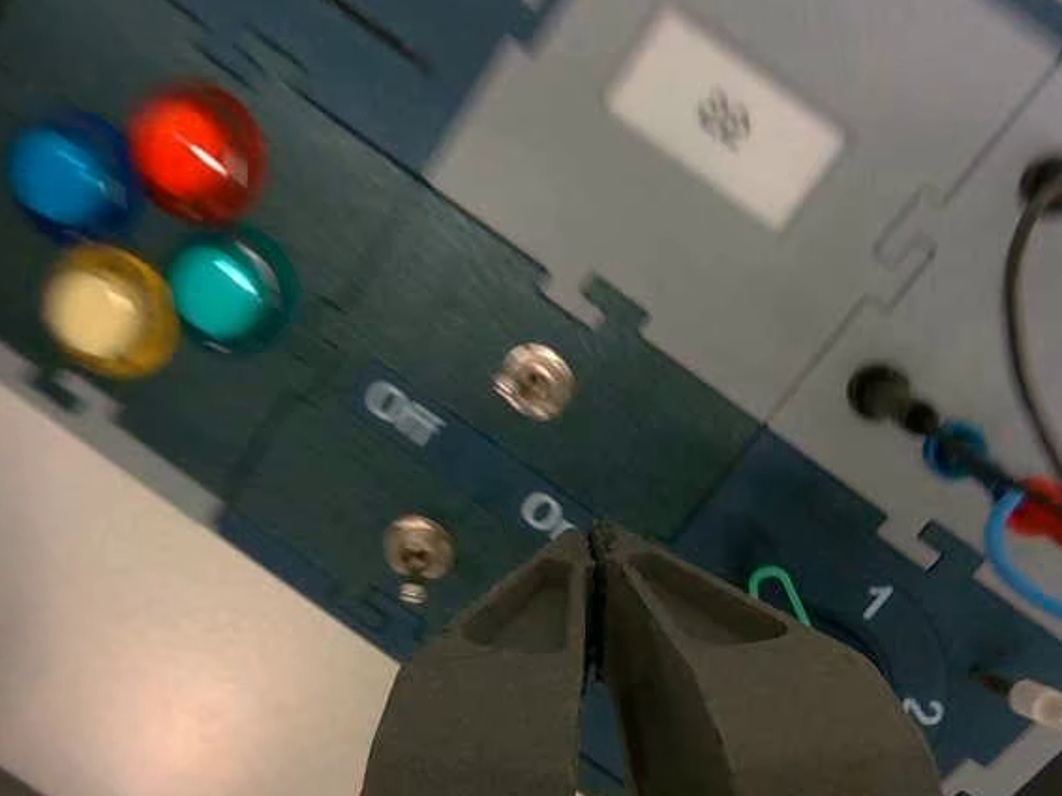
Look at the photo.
Operator: Tell me if the red button at (197, 139) is wider than 50 mm.
Robot: No
Operator: I want to know how far the red button at (197, 139) is from the camera.
Robot: 184 mm
